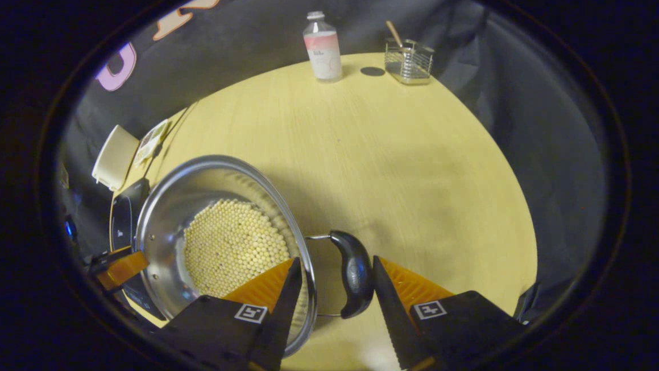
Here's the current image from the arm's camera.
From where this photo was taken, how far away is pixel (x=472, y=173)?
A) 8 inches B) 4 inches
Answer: A)
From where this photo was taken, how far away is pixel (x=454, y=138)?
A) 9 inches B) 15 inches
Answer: A)
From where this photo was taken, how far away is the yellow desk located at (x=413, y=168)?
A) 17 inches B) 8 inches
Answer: B)
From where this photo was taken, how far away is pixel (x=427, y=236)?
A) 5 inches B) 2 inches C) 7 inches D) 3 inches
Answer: C)
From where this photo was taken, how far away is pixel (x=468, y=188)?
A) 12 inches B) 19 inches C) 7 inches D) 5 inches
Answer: C)
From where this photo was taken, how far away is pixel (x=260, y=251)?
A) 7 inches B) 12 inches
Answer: A)
